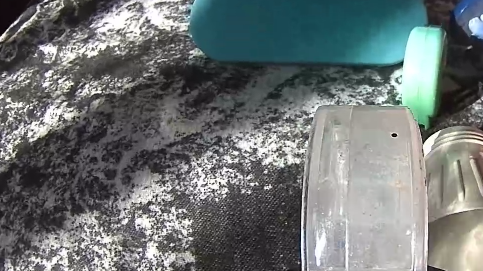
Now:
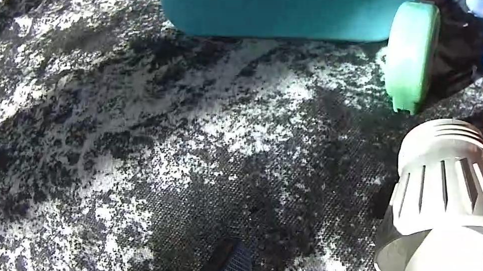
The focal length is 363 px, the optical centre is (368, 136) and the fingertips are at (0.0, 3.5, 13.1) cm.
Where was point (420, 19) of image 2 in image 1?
[430, 42]
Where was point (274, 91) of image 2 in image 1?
[300, 111]
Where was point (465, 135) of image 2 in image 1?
[476, 138]
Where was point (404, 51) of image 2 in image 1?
[417, 71]
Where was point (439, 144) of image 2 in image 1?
[454, 147]
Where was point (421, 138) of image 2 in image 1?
[437, 143]
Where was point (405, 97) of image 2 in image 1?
[420, 112]
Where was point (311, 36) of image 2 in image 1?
[331, 61]
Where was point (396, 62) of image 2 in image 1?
[411, 81]
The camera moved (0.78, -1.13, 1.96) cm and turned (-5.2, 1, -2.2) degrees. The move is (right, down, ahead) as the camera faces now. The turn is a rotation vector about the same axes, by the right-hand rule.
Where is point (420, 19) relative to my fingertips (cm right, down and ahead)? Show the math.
Same point in image 1: (430, 42)
Lens distortion: too large to triangulate
Depth by eye ≈ 16.7 cm
Right of the camera ≈ 2.5 cm
Down from the camera ≈ -5.7 cm
From the fingertips = (right, down, depth) − fingertips = (2.5, -5.7, 16.7) − (0.0, 3.5, 13.1) = (2.5, -9.2, 3.6) cm
Between the fingers? no
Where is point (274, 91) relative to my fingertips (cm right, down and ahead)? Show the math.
Same point in image 1: (300, 111)
Lens distortion: too large to triangulate
Depth by eye ≈ 19.2 cm
Right of the camera ≈ -5.1 cm
Down from the camera ≈ -2.5 cm
From the fingertips = (right, down, depth) − fingertips = (-5.1, -2.5, 19.2) − (0.0, 3.5, 13.1) = (-5.1, -6.0, 6.1) cm
Between the fingers? no
